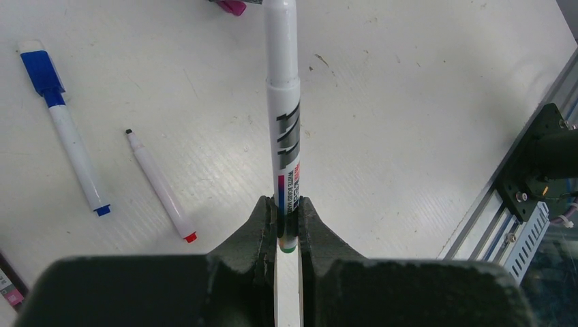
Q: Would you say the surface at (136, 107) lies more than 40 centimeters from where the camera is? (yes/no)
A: no
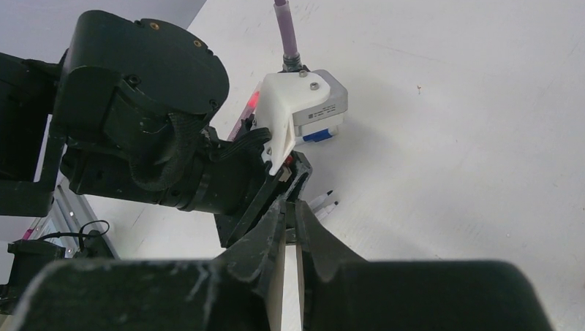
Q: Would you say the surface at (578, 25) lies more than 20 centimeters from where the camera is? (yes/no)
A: yes
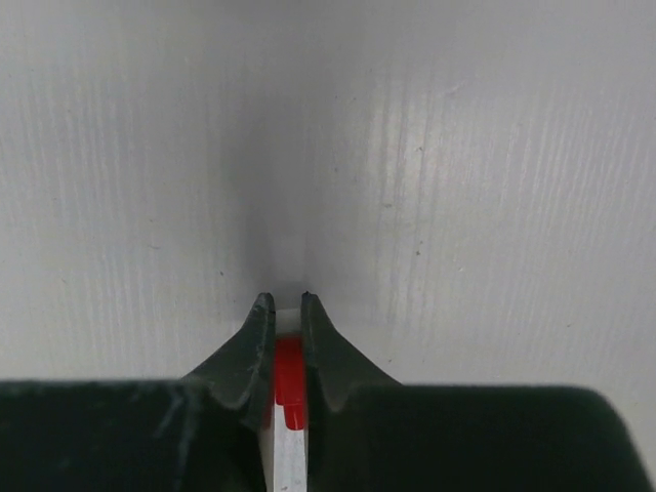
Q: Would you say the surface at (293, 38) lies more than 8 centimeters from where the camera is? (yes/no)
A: yes
